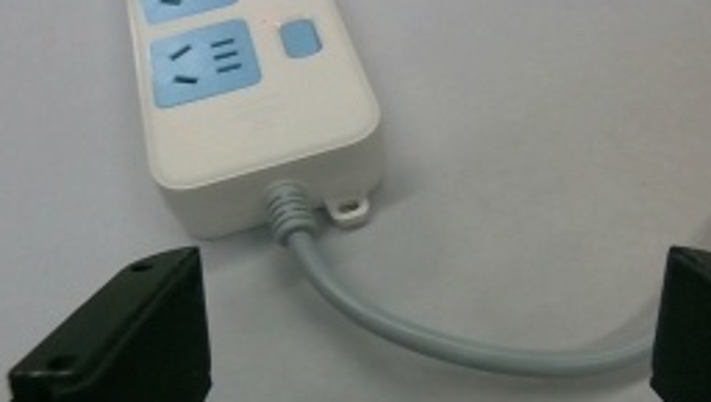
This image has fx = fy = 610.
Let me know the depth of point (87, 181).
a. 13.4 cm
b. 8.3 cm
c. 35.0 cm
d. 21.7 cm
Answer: d
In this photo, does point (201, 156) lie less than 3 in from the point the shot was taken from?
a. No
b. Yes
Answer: a
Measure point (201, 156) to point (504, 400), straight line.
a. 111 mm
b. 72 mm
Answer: a
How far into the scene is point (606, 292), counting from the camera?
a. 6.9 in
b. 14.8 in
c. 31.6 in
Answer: a
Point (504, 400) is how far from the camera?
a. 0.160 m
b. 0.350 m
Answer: a
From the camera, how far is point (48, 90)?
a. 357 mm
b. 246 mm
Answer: b
